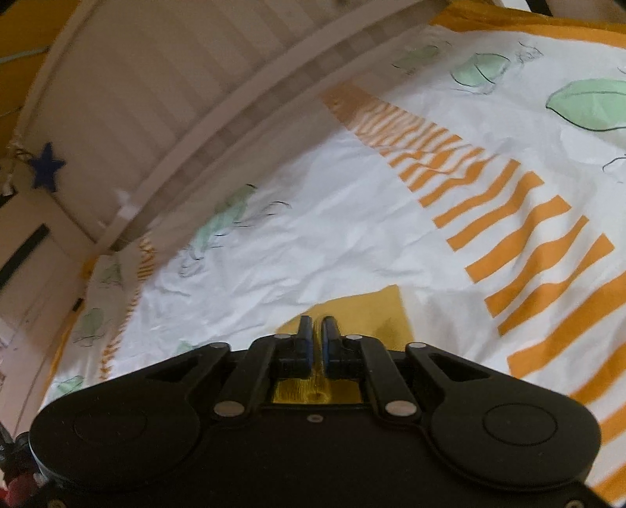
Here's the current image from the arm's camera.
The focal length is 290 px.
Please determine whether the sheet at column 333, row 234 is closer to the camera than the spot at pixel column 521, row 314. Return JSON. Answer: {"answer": false}
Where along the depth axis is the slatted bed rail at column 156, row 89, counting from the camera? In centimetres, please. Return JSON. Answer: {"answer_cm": 75.7}
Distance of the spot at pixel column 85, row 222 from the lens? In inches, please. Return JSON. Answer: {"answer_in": 40.9}
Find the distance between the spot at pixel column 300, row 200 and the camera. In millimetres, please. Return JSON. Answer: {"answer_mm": 428}
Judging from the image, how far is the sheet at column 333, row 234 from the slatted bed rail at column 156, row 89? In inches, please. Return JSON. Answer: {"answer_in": 35.5}
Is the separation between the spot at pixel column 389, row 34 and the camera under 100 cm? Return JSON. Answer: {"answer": true}
